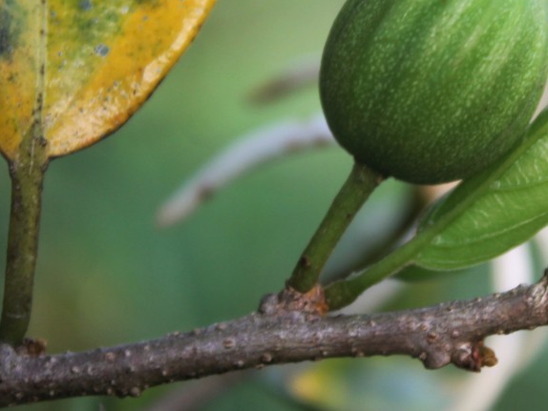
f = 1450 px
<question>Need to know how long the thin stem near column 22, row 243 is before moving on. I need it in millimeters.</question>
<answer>I'd guess 18 millimeters.</answer>
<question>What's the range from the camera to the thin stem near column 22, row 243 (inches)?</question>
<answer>Depth: 4.8 inches.</answer>
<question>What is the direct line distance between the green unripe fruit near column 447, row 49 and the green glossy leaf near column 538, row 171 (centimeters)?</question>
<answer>They're about 1.5 centimeters apart.</answer>
